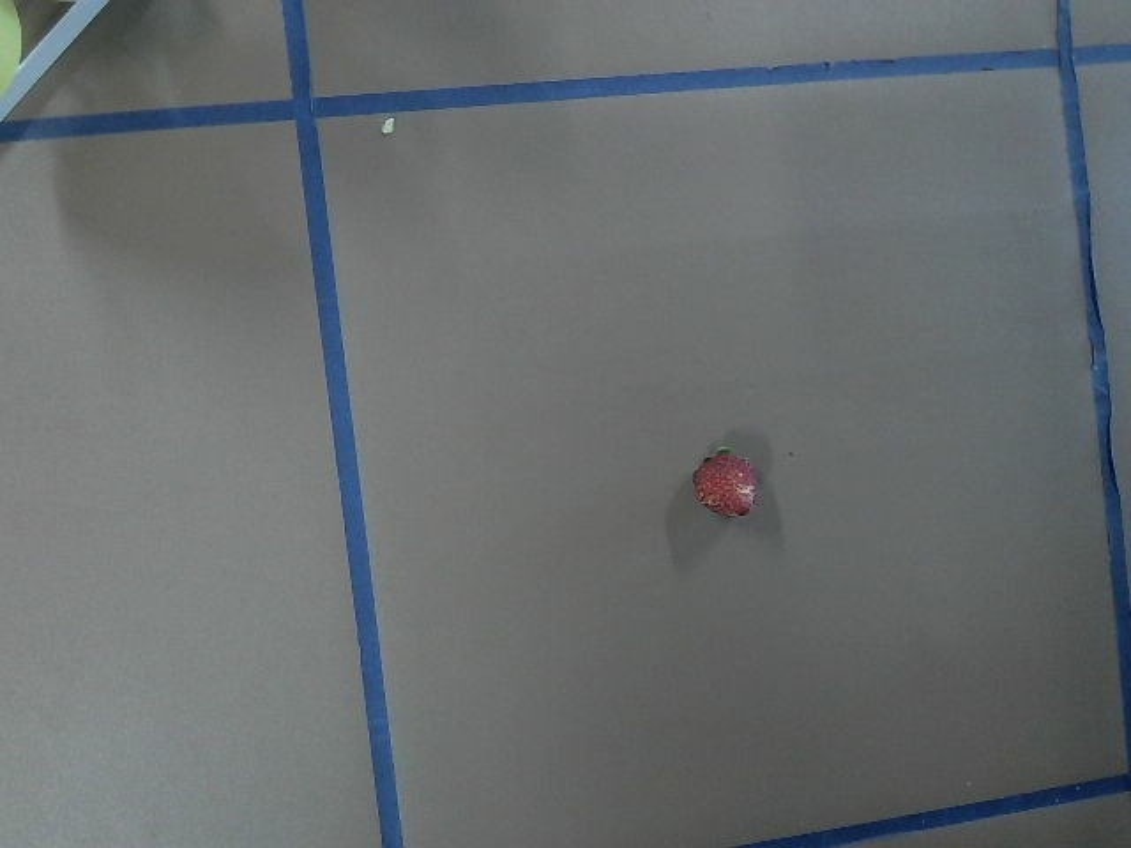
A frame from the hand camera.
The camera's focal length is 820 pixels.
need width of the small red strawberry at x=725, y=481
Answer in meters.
Approximately 0.032 meters.
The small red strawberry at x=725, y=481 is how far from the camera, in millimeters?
Approximately 391 millimeters.
